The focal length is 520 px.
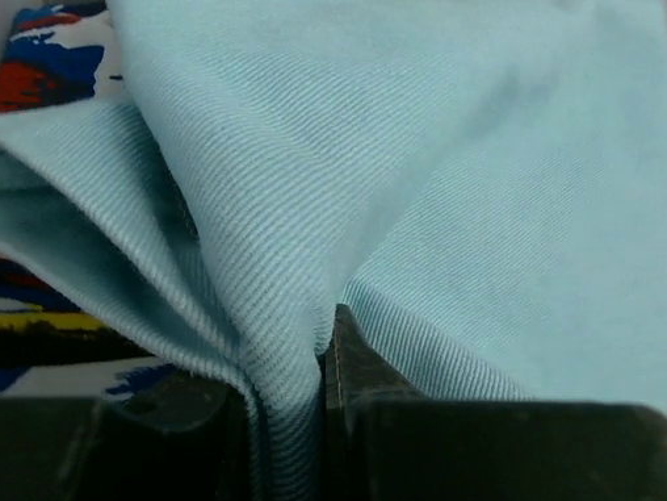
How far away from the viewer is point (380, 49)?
18.5 centimetres

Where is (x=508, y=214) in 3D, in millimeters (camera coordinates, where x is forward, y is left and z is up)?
(231, -78, 16)

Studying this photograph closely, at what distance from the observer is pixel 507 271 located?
0.227 metres

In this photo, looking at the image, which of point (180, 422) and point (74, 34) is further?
point (74, 34)

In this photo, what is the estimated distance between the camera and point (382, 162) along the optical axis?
6.23 inches

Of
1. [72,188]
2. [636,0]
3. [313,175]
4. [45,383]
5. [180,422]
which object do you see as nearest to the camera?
[180,422]

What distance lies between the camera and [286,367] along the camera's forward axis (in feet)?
0.299

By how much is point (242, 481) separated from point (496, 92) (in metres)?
0.193

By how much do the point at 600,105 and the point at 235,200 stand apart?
23.8 cm

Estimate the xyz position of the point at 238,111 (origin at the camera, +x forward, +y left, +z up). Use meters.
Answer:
(0.124, 0.023, 0.034)

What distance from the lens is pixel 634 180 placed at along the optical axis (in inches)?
10.83

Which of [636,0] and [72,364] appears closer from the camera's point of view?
[72,364]

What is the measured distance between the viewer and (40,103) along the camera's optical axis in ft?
0.714

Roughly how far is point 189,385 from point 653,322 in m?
0.263

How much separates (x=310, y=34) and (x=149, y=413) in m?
0.141

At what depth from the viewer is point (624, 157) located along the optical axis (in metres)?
0.274

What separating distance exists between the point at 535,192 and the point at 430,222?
0.223 ft

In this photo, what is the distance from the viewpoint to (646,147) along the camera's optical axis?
280 mm

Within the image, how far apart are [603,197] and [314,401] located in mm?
229

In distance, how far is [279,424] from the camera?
0.295 ft

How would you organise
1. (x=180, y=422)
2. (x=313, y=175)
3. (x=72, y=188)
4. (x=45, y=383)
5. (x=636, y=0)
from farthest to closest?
(x=636, y=0) > (x=45, y=383) > (x=313, y=175) > (x=72, y=188) > (x=180, y=422)

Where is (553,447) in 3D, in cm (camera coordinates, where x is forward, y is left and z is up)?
(3.3, -1.4, -1.2)
